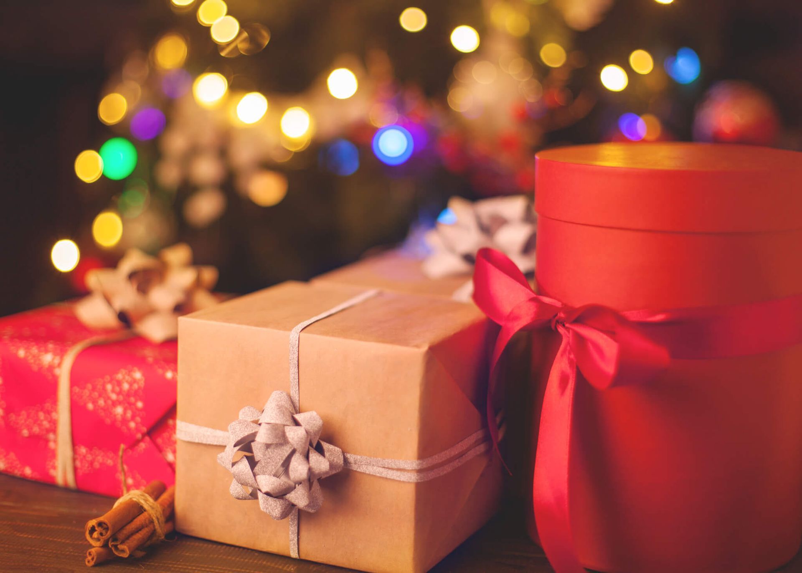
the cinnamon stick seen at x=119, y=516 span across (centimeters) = 1.1
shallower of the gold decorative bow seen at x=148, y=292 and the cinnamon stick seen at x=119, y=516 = cinnamon stick
